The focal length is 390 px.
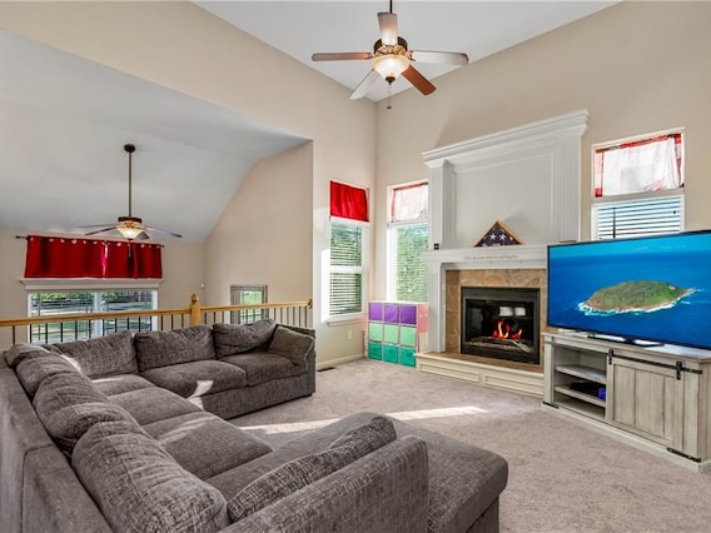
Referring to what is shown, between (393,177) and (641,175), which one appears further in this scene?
(393,177)

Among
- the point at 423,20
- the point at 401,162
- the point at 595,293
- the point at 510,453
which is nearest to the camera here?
the point at 510,453

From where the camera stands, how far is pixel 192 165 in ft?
19.5

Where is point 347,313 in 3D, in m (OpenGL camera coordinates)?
(-0.13, -0.71, -5.94)

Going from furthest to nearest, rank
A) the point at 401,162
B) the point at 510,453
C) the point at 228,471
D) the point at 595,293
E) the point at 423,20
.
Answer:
the point at 401,162 > the point at 423,20 > the point at 595,293 > the point at 510,453 > the point at 228,471

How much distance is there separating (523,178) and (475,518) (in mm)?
3981

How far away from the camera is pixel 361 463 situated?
1160 millimetres

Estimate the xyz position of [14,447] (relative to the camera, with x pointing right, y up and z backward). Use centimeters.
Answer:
(-125, -66, -139)

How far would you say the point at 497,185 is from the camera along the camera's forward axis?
16.2 feet

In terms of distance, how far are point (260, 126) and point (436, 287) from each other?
3.09m

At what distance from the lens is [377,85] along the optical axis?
18.7 feet

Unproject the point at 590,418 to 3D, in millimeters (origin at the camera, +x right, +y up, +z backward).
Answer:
(1986, -1289, -3404)

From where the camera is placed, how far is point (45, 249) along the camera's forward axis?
598 cm

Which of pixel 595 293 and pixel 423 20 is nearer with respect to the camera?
pixel 595 293

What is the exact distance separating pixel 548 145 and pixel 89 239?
6.95 m

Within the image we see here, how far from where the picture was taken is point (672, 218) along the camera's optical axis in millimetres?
3748

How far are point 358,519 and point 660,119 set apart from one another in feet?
14.7

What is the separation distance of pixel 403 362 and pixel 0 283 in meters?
6.03

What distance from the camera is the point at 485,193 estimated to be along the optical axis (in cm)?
504

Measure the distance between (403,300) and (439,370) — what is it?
4.45ft

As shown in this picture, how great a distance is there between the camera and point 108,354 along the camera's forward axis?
321 cm

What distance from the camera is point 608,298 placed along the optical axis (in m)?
3.39

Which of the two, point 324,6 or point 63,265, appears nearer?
point 324,6
